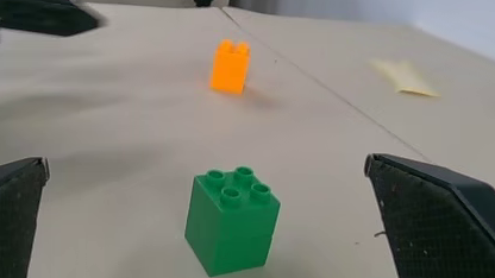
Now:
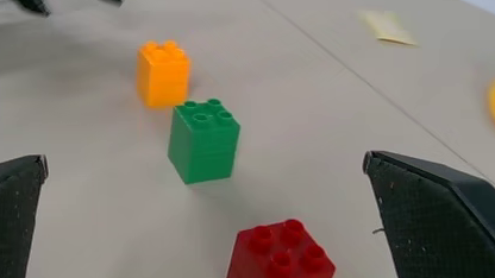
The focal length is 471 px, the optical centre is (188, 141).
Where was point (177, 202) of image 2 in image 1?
out of view
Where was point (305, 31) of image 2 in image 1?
[321, 82]
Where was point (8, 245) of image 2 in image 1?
on the gripper
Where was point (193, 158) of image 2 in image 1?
[221, 245]
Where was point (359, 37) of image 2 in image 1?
[380, 88]
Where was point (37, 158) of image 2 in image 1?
on the gripper
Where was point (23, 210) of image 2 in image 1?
on the gripper
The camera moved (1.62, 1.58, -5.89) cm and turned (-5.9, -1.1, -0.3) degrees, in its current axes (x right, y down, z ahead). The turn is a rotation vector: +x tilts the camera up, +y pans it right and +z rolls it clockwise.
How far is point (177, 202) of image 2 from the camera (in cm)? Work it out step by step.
Match in image 1: out of view, so can't triangulate
Estimated depth ~ 27.3 cm
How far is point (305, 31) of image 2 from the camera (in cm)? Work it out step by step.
Match in image 1: (321, 82)
Lens distortion: small
Corrected for the turn = (321, 82) rotated by (5.9, 1.1, 0.3) degrees = (334, 32)
Disparity in x = 334 - 305 = 29 px
Pixels from centre = 334 - 188 = 146 px
Depth = (focal length * move right - pixels from centre * move ahead) / disparity = (471 * 1.62 - 146 * (-5.89)) / 29 = (763.02 - (-859.94)) / 29 = 1622.96 / 29 = 56.0 cm
